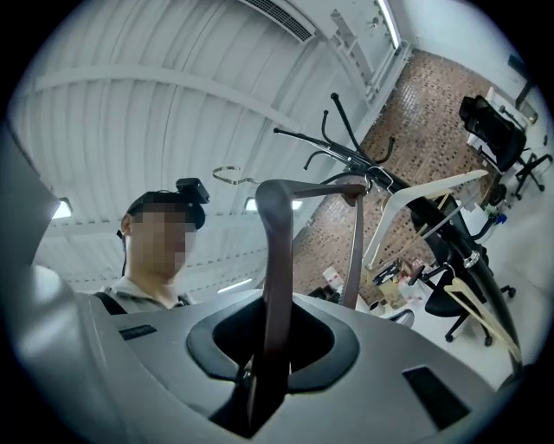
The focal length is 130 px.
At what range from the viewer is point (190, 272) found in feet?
11.296

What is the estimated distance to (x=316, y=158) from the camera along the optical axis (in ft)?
9.358

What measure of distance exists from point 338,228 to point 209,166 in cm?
309.9

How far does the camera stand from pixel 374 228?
8.043ft

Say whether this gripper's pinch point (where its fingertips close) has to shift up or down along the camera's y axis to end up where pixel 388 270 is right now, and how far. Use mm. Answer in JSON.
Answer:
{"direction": "down", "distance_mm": 776}

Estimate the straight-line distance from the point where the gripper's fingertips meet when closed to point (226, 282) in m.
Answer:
5.451

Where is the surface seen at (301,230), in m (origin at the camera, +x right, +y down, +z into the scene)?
(0.862, 0.179, 3.981)

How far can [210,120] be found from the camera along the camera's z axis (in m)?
1.452

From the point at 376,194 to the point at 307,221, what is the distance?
1.924 meters

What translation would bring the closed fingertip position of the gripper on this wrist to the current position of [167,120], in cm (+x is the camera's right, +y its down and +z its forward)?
(-136.6, -140.5, 105.2)

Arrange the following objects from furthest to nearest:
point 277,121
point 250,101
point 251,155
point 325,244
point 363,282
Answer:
1. point 325,244
2. point 363,282
3. point 251,155
4. point 277,121
5. point 250,101

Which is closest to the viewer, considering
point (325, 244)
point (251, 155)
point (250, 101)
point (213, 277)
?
point (250, 101)

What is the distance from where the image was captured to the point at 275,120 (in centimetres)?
169.3

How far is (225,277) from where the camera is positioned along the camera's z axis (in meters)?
4.584

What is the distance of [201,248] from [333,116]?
170.16 inches

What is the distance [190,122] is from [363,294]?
475.0 cm

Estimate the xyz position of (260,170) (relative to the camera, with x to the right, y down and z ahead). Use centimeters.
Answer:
(-25.5, -103.4, 241.8)

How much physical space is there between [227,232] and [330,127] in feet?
11.160

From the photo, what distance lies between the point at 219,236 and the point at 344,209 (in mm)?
3100

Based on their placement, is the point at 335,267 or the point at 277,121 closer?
the point at 277,121

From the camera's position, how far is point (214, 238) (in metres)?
3.072

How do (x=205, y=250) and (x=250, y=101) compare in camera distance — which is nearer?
(x=250, y=101)

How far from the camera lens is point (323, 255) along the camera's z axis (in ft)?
11.321

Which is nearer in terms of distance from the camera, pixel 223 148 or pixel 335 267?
pixel 223 148

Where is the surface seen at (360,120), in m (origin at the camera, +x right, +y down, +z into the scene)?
(2.211, -2.626, 2.479)

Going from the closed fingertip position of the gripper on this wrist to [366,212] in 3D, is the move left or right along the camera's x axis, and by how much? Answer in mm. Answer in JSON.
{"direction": "right", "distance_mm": 2070}

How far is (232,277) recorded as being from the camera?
15.637 ft
